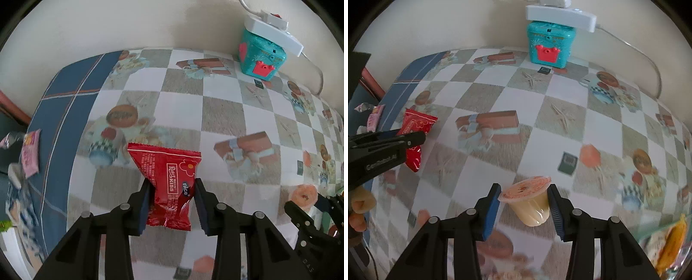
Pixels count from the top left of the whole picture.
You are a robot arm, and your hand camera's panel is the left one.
distance from the red snack packet at column 169, row 183 to the checked tablecloth at column 221, row 116 is roughly 125 mm
The camera is separated from point column 241, row 208 by 134 mm.
From point column 102, row 135 to point column 190, row 55 it is 225 mm.
From where the picture was taken, the checked tablecloth at column 221, row 116 is about 173 mm away.
The real-world distance between point column 215, row 109 and point column 261, row 114 is approximately 83 mm.
